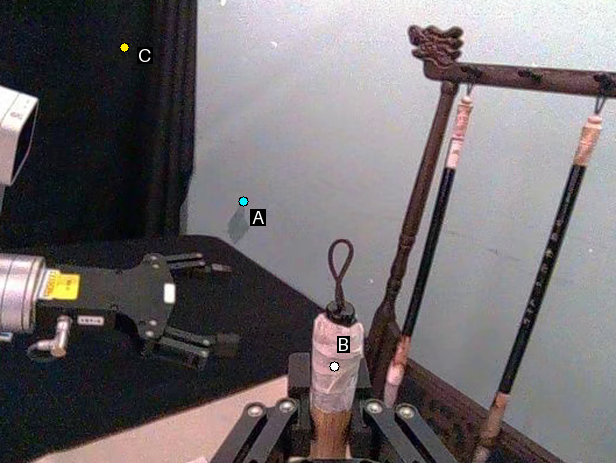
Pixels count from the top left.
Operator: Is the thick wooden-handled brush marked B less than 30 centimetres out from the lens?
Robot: yes
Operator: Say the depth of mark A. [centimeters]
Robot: about 83.4 centimetres
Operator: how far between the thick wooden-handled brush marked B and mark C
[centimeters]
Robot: about 91.5 centimetres
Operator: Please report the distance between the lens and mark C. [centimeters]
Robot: about 86.8 centimetres
